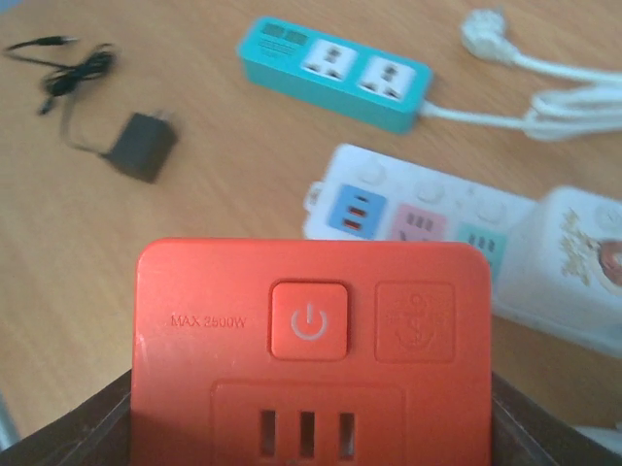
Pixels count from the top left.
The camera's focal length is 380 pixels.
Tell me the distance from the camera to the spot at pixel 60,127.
34.7 cm, roughly.
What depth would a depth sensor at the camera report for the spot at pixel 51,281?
Roughly 29.8 cm from the viewpoint.
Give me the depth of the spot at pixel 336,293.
Around 6.0 cm.
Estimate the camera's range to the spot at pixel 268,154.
Around 31.9 cm.
